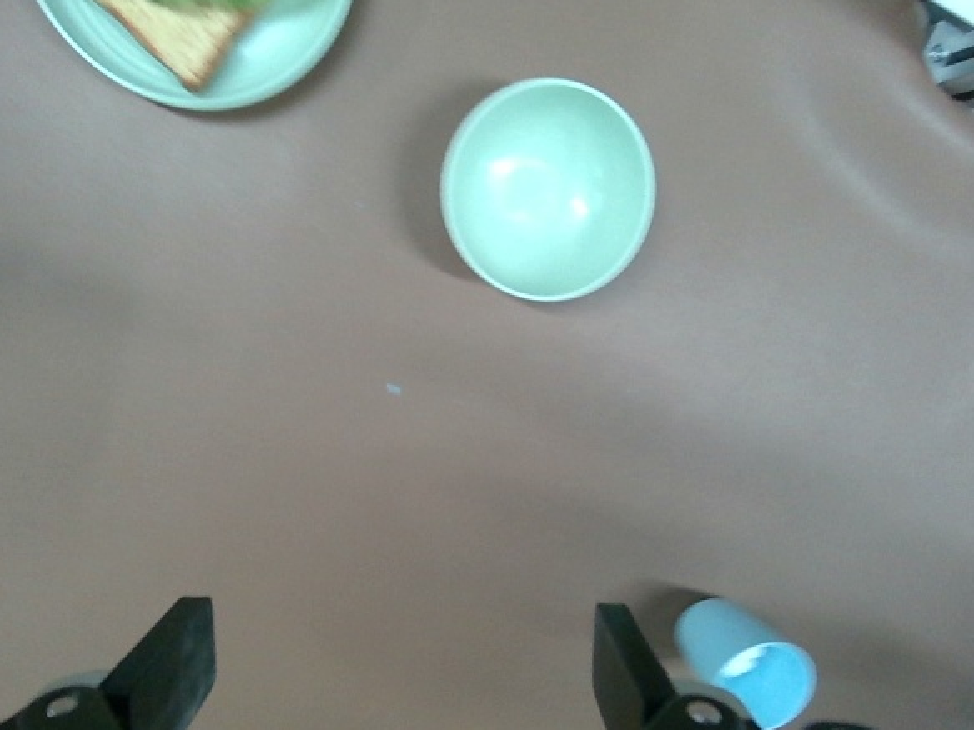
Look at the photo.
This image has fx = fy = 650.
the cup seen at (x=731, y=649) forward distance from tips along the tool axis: 30.0 cm
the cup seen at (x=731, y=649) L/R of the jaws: right
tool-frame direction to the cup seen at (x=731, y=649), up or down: down
